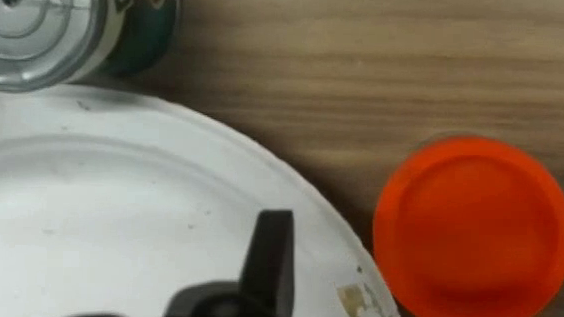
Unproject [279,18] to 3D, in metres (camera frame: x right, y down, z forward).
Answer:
(-0.001, -0.045, 0.235)

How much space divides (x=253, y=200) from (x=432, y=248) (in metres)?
0.063

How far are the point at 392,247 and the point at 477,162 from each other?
0.031 meters

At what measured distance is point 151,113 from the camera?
22.4 cm

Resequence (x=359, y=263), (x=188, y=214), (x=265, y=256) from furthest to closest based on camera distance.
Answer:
1. (x=188, y=214)
2. (x=359, y=263)
3. (x=265, y=256)

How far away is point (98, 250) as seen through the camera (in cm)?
26.0

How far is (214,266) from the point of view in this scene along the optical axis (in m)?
0.254

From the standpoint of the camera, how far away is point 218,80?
0.243m

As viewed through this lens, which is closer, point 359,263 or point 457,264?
point 457,264

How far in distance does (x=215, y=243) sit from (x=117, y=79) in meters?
0.063

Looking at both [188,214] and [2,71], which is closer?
[2,71]

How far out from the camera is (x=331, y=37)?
0.766 feet

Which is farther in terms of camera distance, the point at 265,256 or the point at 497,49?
the point at 497,49

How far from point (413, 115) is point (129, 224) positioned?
10.3 cm

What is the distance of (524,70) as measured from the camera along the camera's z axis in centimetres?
22.5

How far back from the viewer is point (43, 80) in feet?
0.605

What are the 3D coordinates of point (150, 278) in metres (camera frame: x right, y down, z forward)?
(-0.044, 0.041, 0.259)

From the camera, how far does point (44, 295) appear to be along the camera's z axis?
0.268 m

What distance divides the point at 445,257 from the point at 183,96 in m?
0.105

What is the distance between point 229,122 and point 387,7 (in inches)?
2.52

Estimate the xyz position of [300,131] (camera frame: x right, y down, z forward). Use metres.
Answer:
(0.006, -0.009, 0.241)

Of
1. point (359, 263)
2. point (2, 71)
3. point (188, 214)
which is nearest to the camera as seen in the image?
point (2, 71)

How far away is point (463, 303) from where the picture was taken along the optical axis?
188 millimetres
